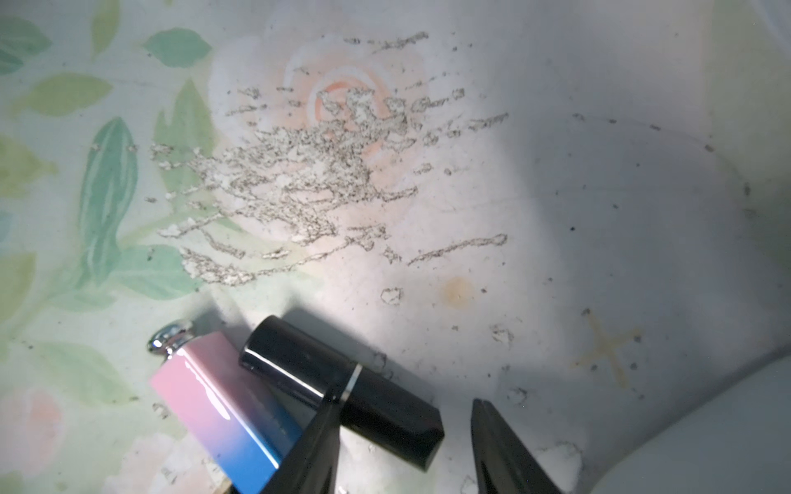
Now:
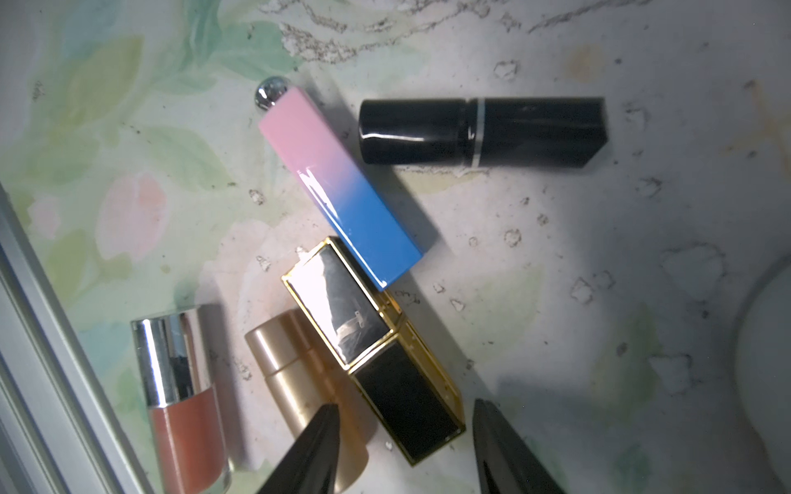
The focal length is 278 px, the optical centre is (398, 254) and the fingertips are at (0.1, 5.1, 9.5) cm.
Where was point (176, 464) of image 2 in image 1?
out of view
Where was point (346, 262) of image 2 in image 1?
out of view
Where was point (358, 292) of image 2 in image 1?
out of view
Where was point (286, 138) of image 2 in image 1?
[176, 396]
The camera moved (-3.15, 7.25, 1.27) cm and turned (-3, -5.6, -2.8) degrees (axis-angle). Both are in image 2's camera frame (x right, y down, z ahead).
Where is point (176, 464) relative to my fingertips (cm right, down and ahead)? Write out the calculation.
Match in image 1: out of view, so can't triangulate
Depth by eye: about 10.7 cm
Right of the camera: about -8.6 cm
Down from the camera: about 7.5 cm
From the fingertips = (right, down, depth) - fingertips = (-8.6, 7.5, 10.7) - (0.1, 5.1, 9.5) = (-8.7, 2.4, 1.2) cm
Is that point where the fingertips would close? no
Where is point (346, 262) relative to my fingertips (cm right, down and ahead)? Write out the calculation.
Match in image 1: out of view, so can't triangulate
Depth by eye: about 9.2 cm
Right of the camera = (x - centre x) * depth / focal length = (346 - 398) * 9.2 / 278 = -1.7 cm
Down from the camera = (y - centre y) * depth / focal length = (262 - 254) * 9.2 / 278 = 0.3 cm
From the fingertips = (right, down, depth) - fingertips = (-1.7, 0.3, 9.2) - (0.1, 5.1, 9.5) = (-1.8, -4.8, -0.3) cm
Is that point where the fingertips would close? no
